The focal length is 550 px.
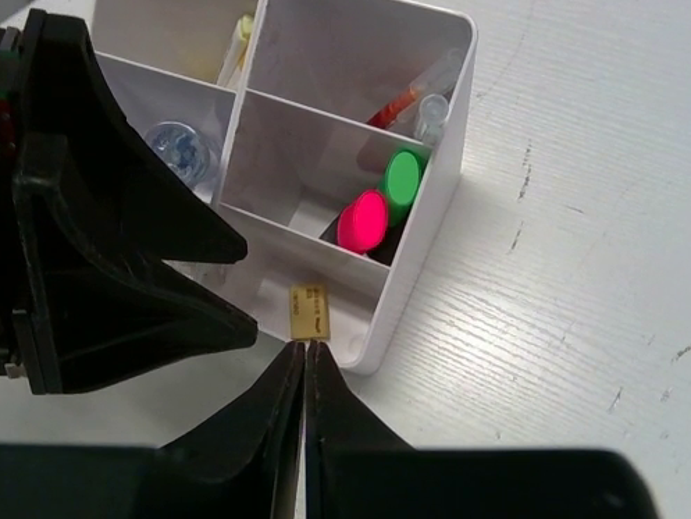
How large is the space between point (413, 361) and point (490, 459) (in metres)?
0.29

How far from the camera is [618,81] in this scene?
347mm

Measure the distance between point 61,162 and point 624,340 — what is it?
288 millimetres

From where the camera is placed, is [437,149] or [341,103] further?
[341,103]

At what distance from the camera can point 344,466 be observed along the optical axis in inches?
1.30

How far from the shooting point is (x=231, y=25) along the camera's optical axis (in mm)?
293

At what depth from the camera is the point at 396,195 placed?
0.24m

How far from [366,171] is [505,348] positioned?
128 millimetres

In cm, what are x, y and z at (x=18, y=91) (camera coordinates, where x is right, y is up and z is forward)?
(-9.2, 4.7, 15.2)

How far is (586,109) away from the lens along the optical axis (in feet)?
1.13

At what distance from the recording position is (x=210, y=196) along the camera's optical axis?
26.6 cm

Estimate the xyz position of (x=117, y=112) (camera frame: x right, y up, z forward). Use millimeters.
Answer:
(-86, 55, 206)

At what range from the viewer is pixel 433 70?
0.819 feet

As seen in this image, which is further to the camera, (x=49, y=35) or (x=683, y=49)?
(x=683, y=49)

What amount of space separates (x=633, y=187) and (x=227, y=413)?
308 millimetres

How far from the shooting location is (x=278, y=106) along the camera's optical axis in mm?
255

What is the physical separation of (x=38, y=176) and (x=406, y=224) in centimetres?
14.7

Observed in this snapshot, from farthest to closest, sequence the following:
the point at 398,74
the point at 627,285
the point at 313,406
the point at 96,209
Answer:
1. the point at 627,285
2. the point at 398,74
3. the point at 96,209
4. the point at 313,406

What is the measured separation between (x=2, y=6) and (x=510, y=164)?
286mm

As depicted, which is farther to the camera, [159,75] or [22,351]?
[159,75]

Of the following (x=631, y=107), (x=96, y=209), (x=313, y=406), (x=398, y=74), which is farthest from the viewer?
(x=631, y=107)

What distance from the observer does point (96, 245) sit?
0.510 ft

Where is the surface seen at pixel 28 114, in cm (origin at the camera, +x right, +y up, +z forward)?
(-9.3, 4.3, 15.9)
